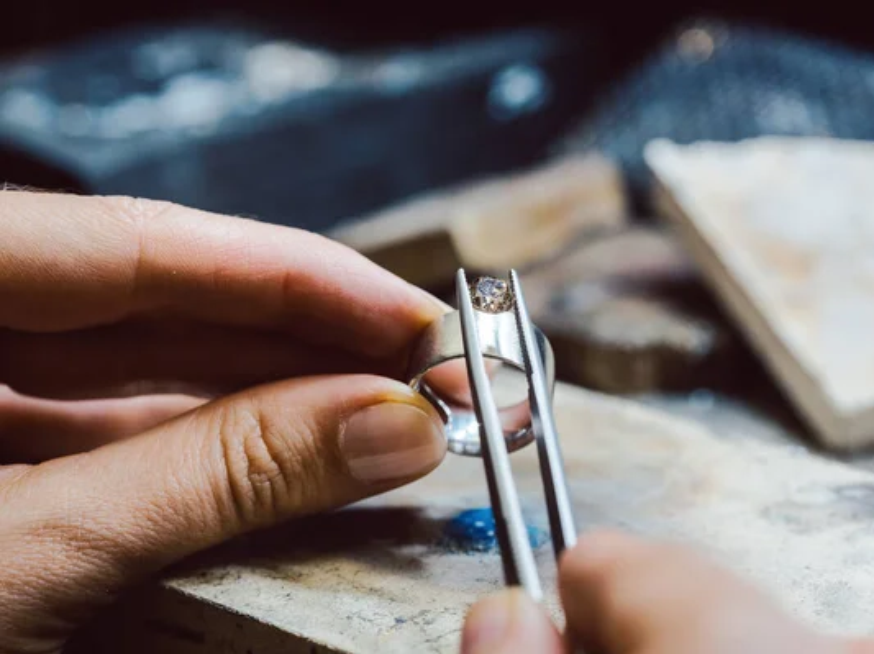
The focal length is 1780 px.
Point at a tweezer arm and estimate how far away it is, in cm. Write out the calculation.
Pixel: (499, 463)
Opposite edges: (459, 269), (535, 600)
Size in the image = √((535 - 459)² + (600 - 269)²) = 340 px
Real size ≈ 4.7 cm
Distance from the camera = focal length × real size / size in the image = 1780 × 4.7 / 340 = 24.6 cm
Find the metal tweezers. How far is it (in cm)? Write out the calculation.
Pixel: (499, 453)
Opposite edges: (463, 269), (541, 600)
Size in the image = √((541 - 463)² + (600 - 269)²) = 340 px
Real size ≈ 4.9 cm
Distance from the camera = focal length × real size / size in the image = 1780 × 4.9 / 340 = 25.7 cm
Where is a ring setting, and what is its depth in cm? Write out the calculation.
Pixel: (492, 348)
Opposite edges: (473, 456), (484, 276)
Size in the image = √((484 - 473)² + (456 - 276)²) = 180 px
Real size ≈ 2.9 cm
Distance from the camera = focal length × real size / size in the image = 1780 × 2.9 / 180 = 28.7 cm
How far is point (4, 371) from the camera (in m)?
0.312
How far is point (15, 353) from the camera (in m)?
0.310
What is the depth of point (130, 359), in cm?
31.5
